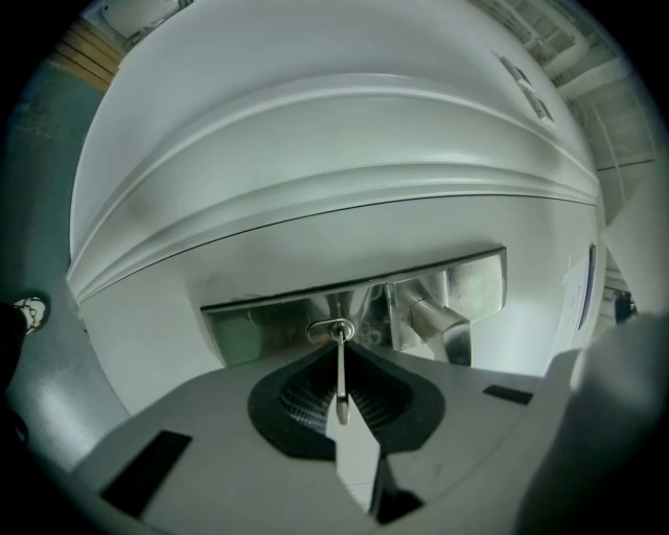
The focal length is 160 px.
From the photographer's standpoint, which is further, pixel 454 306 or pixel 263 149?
pixel 454 306

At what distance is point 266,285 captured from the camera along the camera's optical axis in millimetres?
125

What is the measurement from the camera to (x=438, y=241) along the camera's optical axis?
0.125 meters

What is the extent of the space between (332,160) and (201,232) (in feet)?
0.436

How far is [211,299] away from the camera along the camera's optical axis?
0.125 meters

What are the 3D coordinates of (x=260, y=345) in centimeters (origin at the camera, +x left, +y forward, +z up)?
(6.8, 12.3, -7.0)

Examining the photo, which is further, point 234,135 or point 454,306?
point 454,306

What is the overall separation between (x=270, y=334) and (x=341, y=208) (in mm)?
121

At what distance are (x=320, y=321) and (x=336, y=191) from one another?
10.4cm

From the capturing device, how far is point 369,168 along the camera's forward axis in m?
0.112

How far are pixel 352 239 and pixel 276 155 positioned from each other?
0.292 ft

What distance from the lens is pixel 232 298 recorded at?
4.93 inches

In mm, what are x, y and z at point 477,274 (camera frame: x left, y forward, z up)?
(-133, 121, -8)

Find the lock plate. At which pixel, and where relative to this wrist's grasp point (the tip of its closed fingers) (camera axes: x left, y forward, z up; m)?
(273, 324), offset (0.061, 0.011, 0.005)

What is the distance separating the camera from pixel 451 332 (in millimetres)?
75

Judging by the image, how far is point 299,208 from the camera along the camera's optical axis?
11.9 cm

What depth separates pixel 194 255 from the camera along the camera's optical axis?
12.1cm
